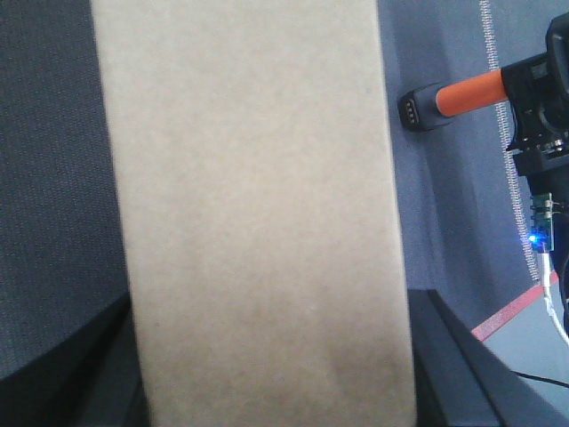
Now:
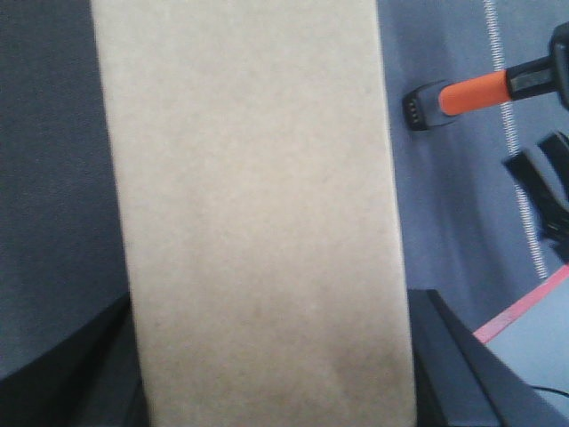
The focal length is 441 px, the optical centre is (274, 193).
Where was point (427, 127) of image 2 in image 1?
[423, 128]
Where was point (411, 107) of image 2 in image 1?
[408, 107]
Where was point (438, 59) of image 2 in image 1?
[434, 61]
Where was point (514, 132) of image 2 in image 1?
[508, 133]
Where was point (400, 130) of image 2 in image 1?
[397, 131]
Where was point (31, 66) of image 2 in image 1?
[26, 66]
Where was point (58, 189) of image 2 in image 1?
[52, 190]
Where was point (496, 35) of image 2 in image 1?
[491, 38]
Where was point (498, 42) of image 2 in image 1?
[493, 45]
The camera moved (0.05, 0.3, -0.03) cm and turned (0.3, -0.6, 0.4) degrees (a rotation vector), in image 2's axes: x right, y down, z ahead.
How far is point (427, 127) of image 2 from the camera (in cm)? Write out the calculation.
Same point in image 1: (423, 128)
Lens distortion: small
Corrected for the turn = (423, 128) rotated by (-0.3, 0.6, -0.4) degrees = (428, 129)
Shift in y = 129 − 127 = 2 px, too small to triangulate
Estimated depth ≈ 47.8 cm
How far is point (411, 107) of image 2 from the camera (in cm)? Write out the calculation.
Same point in image 1: (408, 107)
Lens distortion: small
Corrected for the turn = (408, 107) rotated by (-0.3, 0.6, -0.4) degrees = (412, 108)
Shift in x = 412 − 411 = 1 px, too small to triangulate
Estimated depth ≈ 47.4 cm
